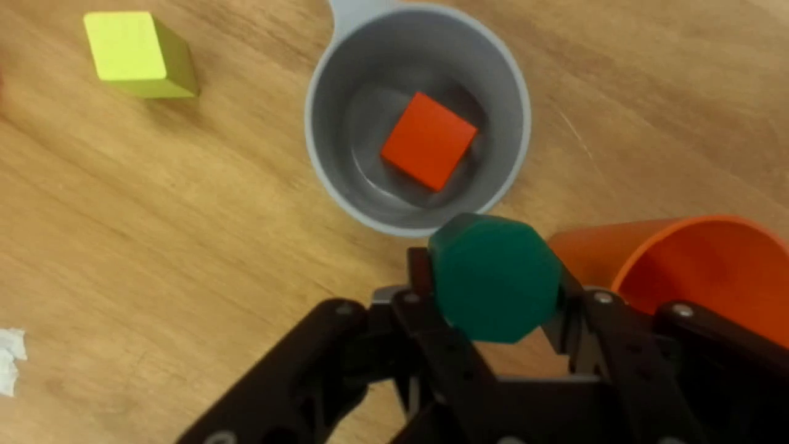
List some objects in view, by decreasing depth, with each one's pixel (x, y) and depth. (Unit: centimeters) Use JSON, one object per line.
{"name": "white paper scrap", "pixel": [12, 348], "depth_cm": 23.2}
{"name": "red cube", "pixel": [428, 142], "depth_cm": 19.6}
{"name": "gray plastic cup", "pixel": [379, 53], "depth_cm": 19.3}
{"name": "yellow-green block", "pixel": [134, 52], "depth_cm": 19.1}

